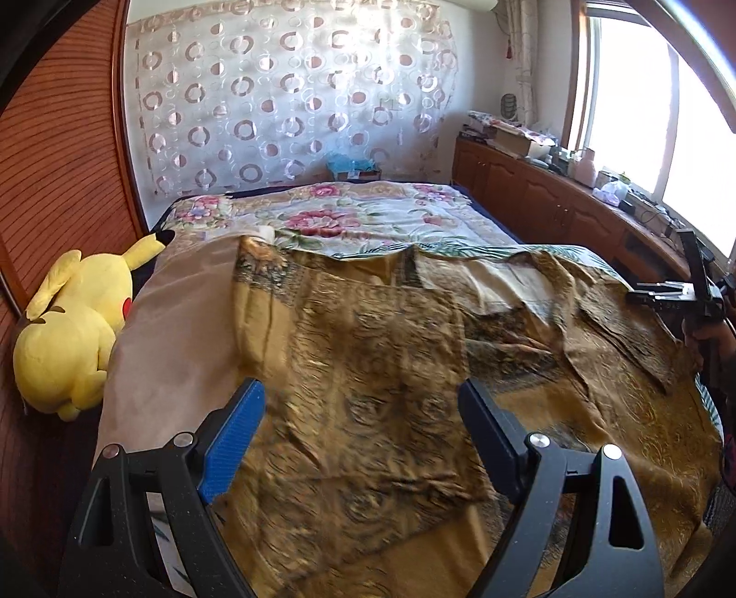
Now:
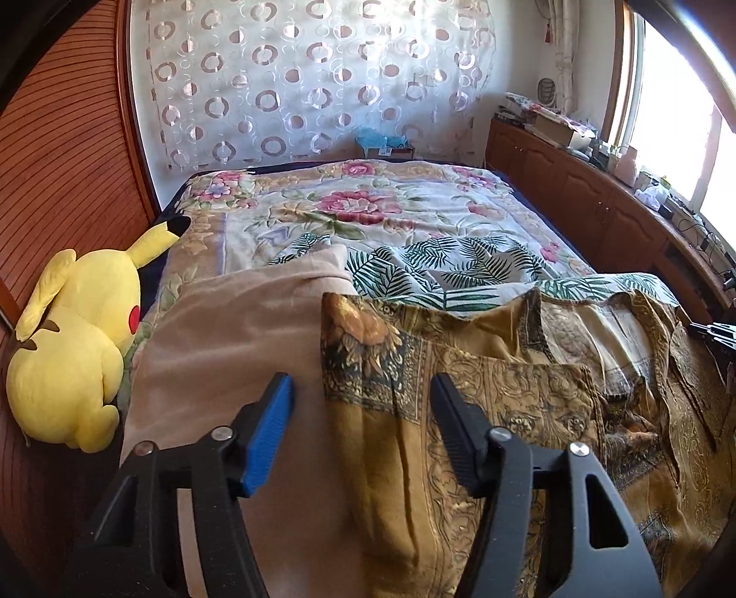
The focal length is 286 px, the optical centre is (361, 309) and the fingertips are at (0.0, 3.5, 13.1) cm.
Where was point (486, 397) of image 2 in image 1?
[345, 300]
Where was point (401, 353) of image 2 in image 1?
[285, 270]
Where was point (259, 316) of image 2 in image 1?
[209, 260]
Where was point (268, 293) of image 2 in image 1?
[215, 247]
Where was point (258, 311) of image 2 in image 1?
[209, 257]
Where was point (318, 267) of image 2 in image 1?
[246, 232]
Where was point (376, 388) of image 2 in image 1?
[259, 279]
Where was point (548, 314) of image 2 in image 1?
[430, 265]
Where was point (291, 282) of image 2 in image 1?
[228, 240]
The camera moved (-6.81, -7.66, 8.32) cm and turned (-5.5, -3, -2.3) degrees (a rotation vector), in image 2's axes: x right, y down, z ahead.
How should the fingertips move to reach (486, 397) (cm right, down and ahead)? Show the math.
In image 1: (345, 300)
Lens distortion: too large to triangulate
Depth ~ 13.9 cm
Right of the camera ~ 6.8 cm
Down from the camera ~ 4.8 cm
Offset = (right, down, depth) - fingertips = (6.8, 4.8, 13.9) - (0.0, 3.5, 13.1) = (6.8, 1.3, 0.8) cm
Between the fingers? no
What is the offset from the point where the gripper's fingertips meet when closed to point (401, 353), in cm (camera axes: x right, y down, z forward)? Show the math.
In image 1: (285, 270)
Lens distortion: small
With the camera's turn undone = (285, 270) rotated by (5.5, 3, 2.3) degrees = (302, 239)
Disparity in y = 239 - 353 = -114 px
Pixels from centre = 239 - 309 = -70 px
Depth = (focal length * move down - pixels from centre * move ahead) / disparity = (286 * (-7.66) - (-70) * 8.32) / (-114) = (-2190.76 - (-582.4)) / (-114) = -1608.36 / (-114) = 14.1 cm
Right of the camera = (x - centre x) * depth / focal length = (401 - 361) * 14.1 / 286 = 2.0 cm
Down from the camera = (y - centre y) * depth / focal length = (353 - 309) * 14.1 / 286 = 2.2 cm
Offset = (right, down, depth) - fingertips = (2.0, 2.2, 14.1) - (0.0, 3.5, 13.1) = (2.0, -1.3, 1.0) cm
Between the fingers? maybe
